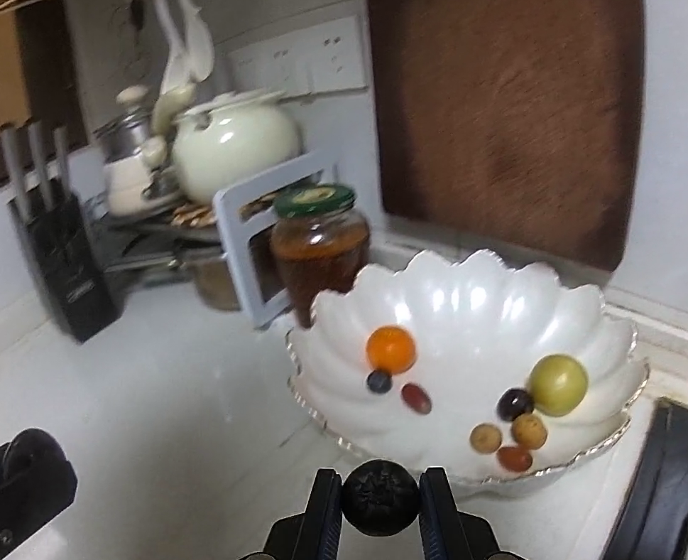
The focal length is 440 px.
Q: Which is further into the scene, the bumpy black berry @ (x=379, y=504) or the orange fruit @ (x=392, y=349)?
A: orange fruit
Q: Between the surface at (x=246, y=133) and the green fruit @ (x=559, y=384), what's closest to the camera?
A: green fruit @ (x=559, y=384)
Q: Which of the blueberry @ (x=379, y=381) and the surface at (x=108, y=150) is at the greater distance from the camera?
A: surface at (x=108, y=150)
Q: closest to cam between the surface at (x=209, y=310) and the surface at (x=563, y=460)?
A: surface at (x=563, y=460)
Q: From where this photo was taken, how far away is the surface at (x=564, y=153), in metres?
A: 0.325
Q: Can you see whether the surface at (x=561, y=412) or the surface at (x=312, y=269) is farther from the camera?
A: surface at (x=312, y=269)
